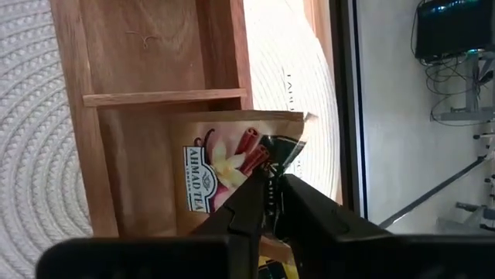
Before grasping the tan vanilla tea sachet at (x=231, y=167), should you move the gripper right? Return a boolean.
false
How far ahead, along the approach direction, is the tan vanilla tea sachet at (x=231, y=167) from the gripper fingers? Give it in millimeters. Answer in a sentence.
Along the tool axis, the tan vanilla tea sachet at (x=231, y=167) sits beyond the tool tip by 5 mm.
